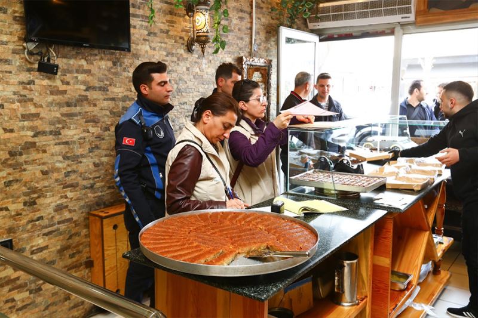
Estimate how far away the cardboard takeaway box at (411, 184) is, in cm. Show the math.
Opposite edges: (385, 181), (431, 183)
True size ≈ 32.2 cm
Size in the image = sqrt((431 - 385)^2 + (183 - 181)^2) = 46 px
Focal length ≈ 430 px
Distance from the camera = focal length * true size / size in the image = 430 * 32.2 / 46 = 301.0 cm
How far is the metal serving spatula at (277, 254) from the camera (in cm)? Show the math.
Opposite edges: (247, 255), (310, 254)
True size ≈ 23.4 cm
Size in the image = sqrt((310 - 247)^2 + (255 - 254)^2) = 63 px
Distance from the camera = focal length * true size / size in the image = 430 * 23.4 / 63 = 159.7 cm
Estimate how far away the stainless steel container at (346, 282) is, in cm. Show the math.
Opposite edges: (346, 252), (346, 306)
True size ≈ 28.7 cm
Size in the image = 306 - 252 = 54 px
Distance from the camera = focal length * true size / size in the image = 430 * 28.7 / 54 = 228.5 cm
